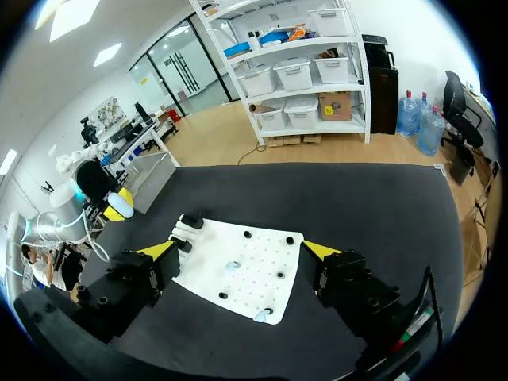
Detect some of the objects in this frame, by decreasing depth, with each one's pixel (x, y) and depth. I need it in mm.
1. white desk: [151, 133]; 1751 mm
2. cardboard box: [275, 141]; 1751 mm
3. cardboard box: [294, 139]; 1644 mm
4. white plastic storage bin: [276, 120]; 1551 mm
5. cardboard box: [312, 138]; 1539 mm
6. white plastic storage bin: [302, 112]; 1338 mm
7. cardboard box: [336, 105]; 1273 mm
8. white metal shelf: [356, 125]; 1264 mm
9. white plastic storage bin: [260, 80]; 1227 mm
10. white plastic storage bin: [294, 74]; 1061 mm
11. white plastic storage bin: [331, 70]; 966 mm
12. white metal shelf: [352, 85]; 964 mm

